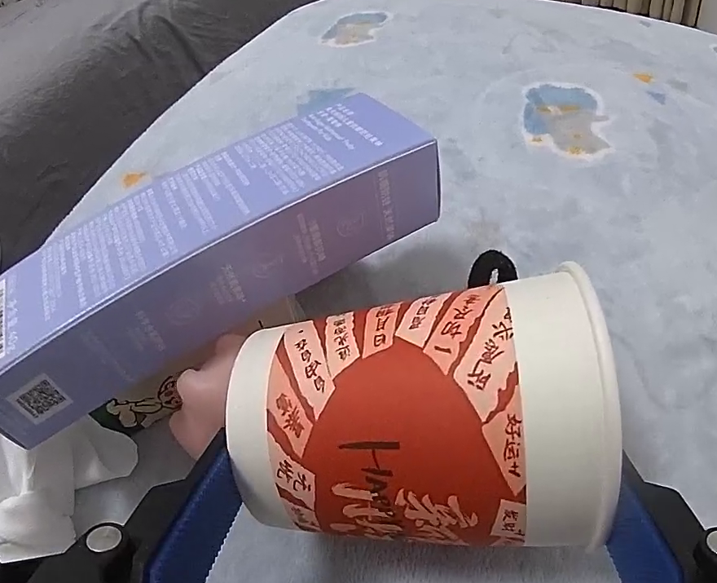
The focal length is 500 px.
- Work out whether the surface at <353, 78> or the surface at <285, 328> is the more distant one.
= surface at <353, 78>
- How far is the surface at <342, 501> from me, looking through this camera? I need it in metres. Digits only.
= 0.099
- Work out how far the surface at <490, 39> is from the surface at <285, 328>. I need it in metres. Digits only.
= 0.322
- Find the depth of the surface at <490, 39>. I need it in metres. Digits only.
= 0.343
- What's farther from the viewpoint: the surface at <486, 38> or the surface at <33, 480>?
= surface at <486, 38>
